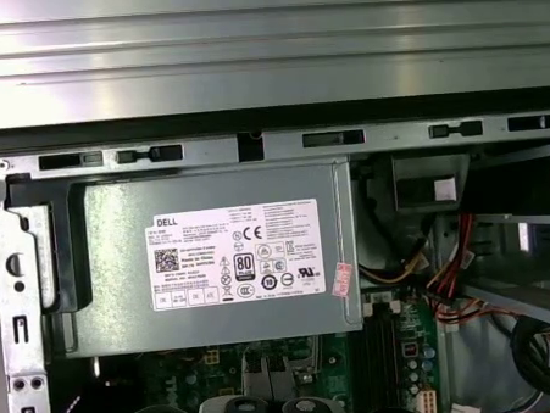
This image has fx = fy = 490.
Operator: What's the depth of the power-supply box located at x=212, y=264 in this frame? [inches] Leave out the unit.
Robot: 8.4
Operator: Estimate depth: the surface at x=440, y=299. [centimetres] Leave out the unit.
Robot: 33.1
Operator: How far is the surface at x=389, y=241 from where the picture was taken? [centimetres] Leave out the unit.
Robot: 37.5
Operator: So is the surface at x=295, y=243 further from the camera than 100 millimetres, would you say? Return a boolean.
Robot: True
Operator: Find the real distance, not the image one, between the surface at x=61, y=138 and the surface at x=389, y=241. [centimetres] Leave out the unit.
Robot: 25.7
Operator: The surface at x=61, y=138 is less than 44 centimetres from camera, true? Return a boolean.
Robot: True
